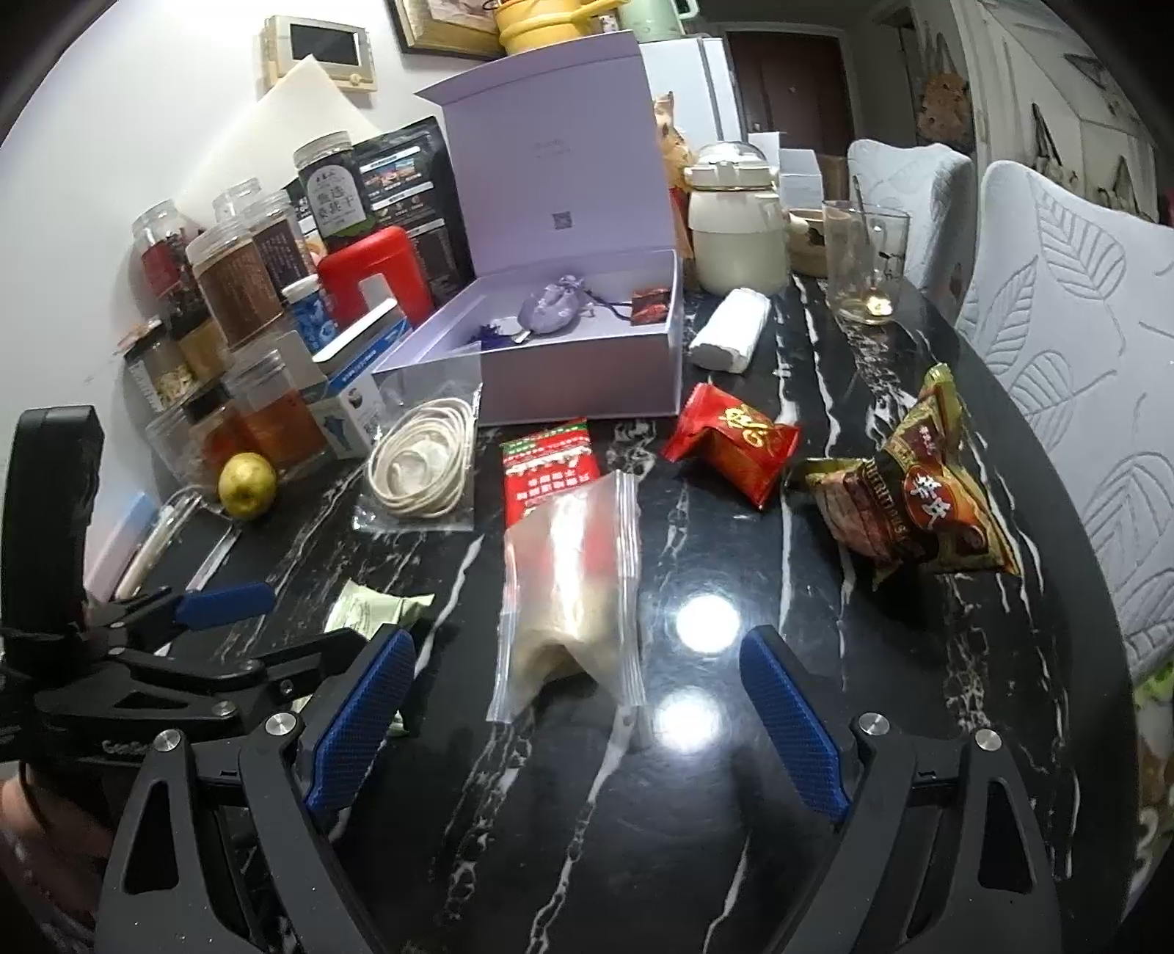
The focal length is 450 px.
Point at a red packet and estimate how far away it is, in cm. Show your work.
Pixel: (548, 461)
Opposite edges: (504, 485), (594, 457)
Apparent span = √((594 − 504)² + (485 − 457)²) = 94 px
Real span ≈ 5.3 cm
Distance = focal length × real span / apparent span = 450 × 5.3 / 94 = 25.4 cm
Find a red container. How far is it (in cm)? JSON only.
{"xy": [385, 253], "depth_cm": 34.5}
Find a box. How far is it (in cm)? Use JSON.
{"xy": [552, 130], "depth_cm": 34.2}
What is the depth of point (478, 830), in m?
0.130
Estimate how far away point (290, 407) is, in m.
0.302
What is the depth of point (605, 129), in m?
0.332
